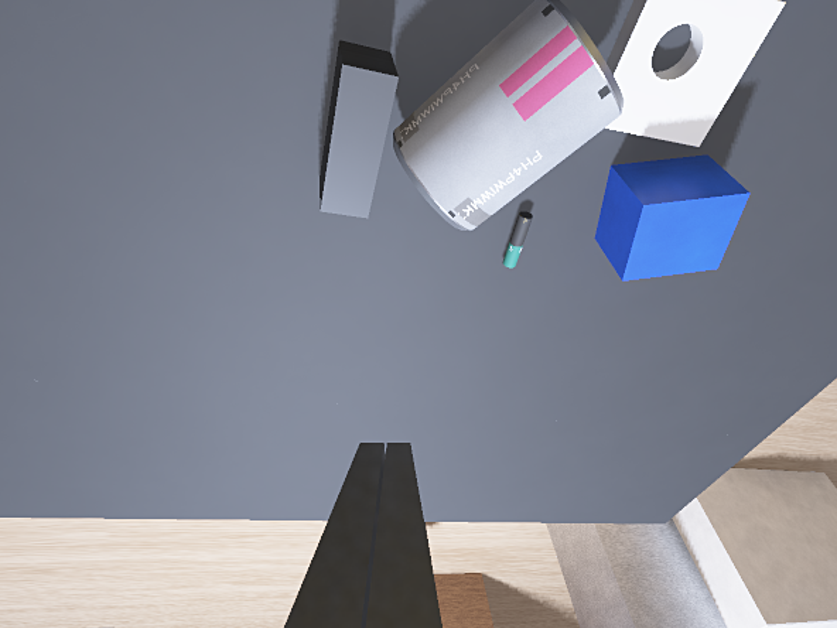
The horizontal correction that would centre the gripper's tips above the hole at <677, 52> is 0.196 m.
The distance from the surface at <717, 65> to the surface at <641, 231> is 0.104 m.
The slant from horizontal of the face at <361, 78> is 0 degrees.
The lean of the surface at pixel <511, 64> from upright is 30 degrees.
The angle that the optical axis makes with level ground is 47 degrees.
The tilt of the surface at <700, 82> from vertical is 90 degrees.
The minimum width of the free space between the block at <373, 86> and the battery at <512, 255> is 0.113 m.
